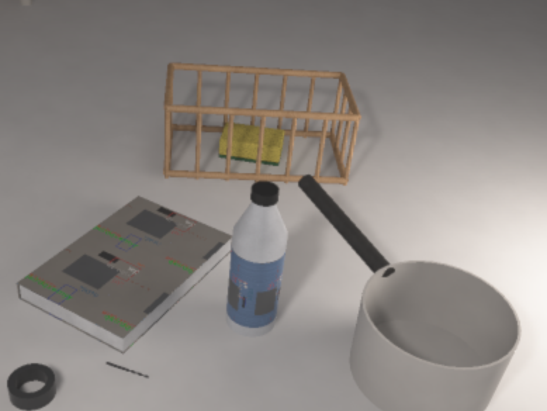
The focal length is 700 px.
Of the pot at (x=426, y=328) and the sponge at (x=249, y=141), the lower depth value goes to the pot.
The distance from the camera to the bottle at (x=256, y=263) comes out to 75.7 centimetres.
Of the surface at (x=163, y=209) and the surface at (x=415, y=64), nearest the camera position is the surface at (x=163, y=209).
The distance from the camera to the surface at (x=103, y=324) comes out to 77.6 centimetres.
From the lens, the surface at (x=535, y=338) is about 87.0 centimetres away.
Along the camera's viewing axis, the surface at (x=373, y=401) is 75.4 centimetres out.
In the real scene, the bottle at (x=256, y=263) and the pot at (x=426, y=328) are separated by 24.6 centimetres, point to point.
The surface at (x=252, y=331) has a depth from the camera of 81.5 centimetres.
